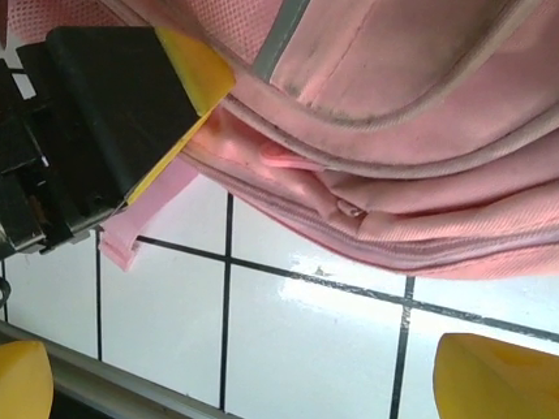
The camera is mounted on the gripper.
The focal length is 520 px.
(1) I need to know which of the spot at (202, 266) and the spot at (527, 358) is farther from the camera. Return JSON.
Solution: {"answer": "spot at (202, 266)"}
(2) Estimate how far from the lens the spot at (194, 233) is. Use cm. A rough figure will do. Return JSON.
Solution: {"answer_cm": 30}
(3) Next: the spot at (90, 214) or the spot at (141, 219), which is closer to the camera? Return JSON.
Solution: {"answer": "spot at (90, 214)"}
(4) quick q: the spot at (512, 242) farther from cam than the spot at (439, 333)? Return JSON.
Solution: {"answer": false}
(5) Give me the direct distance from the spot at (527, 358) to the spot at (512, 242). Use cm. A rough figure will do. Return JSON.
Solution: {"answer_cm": 10}
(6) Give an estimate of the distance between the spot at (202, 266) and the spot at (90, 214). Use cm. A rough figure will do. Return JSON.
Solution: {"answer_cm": 15}
